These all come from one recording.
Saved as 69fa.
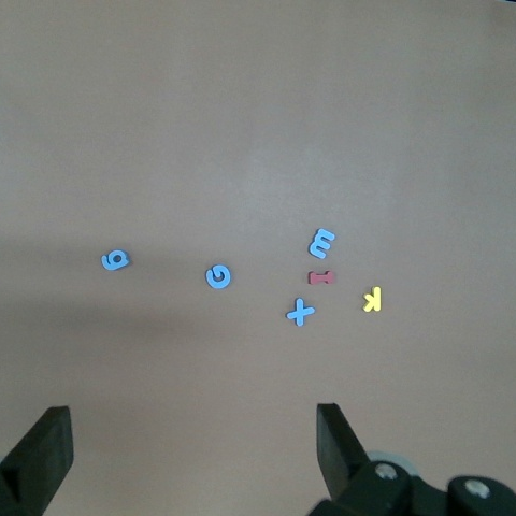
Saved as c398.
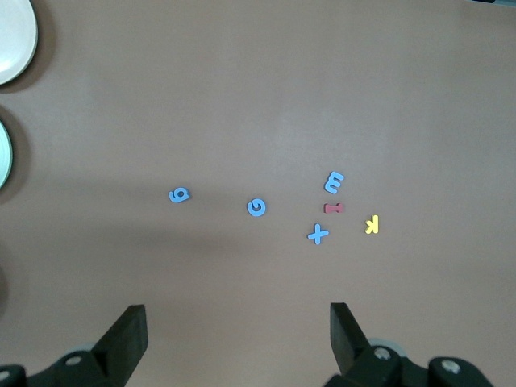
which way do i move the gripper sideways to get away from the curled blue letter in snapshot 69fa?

right

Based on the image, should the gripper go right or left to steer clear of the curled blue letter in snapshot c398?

right

